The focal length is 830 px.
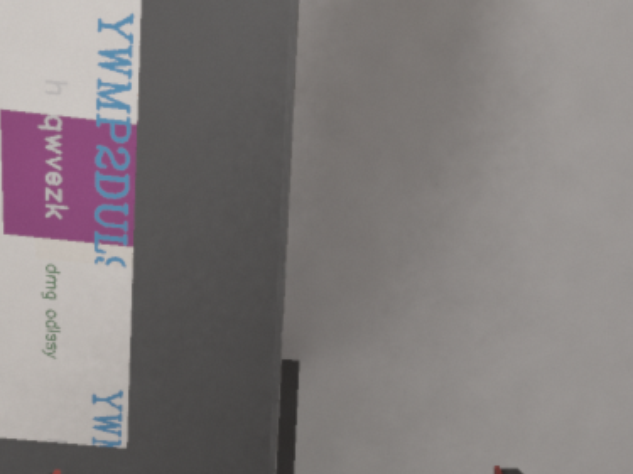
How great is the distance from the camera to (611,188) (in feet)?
3.515

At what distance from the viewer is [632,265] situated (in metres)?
1.109

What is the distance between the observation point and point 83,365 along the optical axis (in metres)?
0.261

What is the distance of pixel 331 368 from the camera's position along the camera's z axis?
1.165 m

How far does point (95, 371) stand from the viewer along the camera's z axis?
0.860 feet

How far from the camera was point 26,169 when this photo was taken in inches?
9.43

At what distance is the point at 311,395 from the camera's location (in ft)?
3.872

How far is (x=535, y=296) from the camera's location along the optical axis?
1.125 m

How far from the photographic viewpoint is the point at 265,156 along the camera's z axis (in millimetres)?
238
